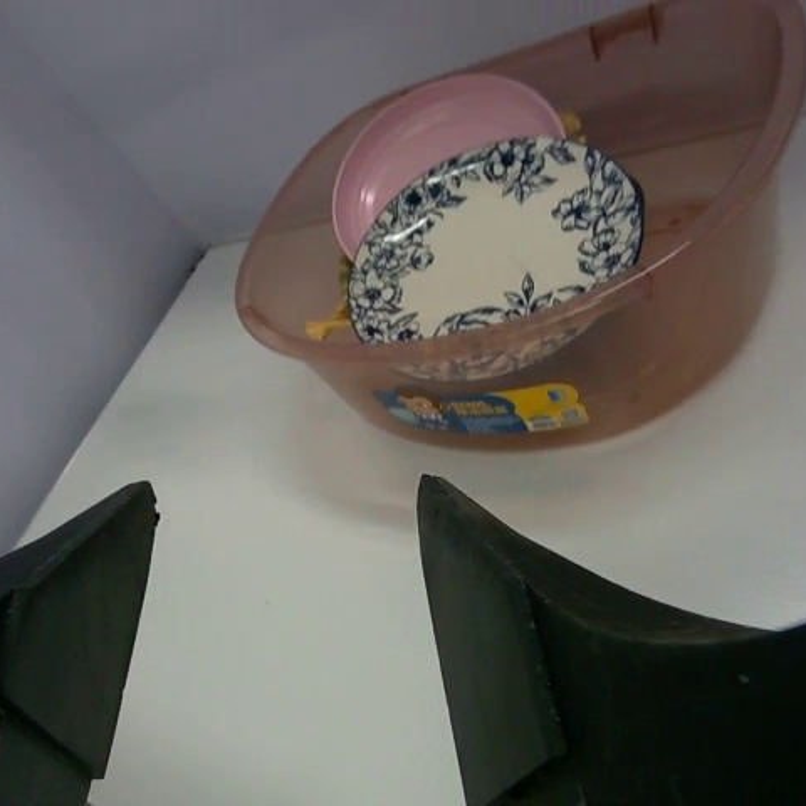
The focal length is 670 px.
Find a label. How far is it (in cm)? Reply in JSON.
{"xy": [484, 408], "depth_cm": 43.9}
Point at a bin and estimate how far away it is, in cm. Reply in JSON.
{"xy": [716, 276], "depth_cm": 36.4}
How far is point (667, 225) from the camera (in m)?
0.550
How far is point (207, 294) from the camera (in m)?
0.946
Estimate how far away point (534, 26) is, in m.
0.603
